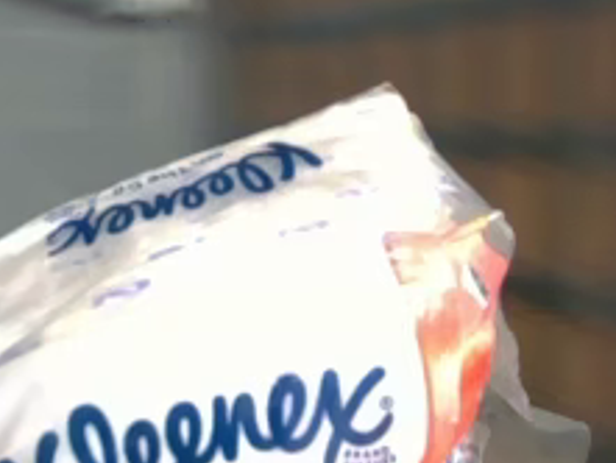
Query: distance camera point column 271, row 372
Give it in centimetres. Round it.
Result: 6
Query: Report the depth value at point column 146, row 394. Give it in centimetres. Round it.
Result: 6
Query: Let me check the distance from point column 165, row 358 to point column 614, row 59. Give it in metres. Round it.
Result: 0.16
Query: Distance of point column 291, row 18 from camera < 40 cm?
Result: yep
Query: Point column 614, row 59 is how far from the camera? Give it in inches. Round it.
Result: 8
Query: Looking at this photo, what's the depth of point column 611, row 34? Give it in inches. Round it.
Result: 8
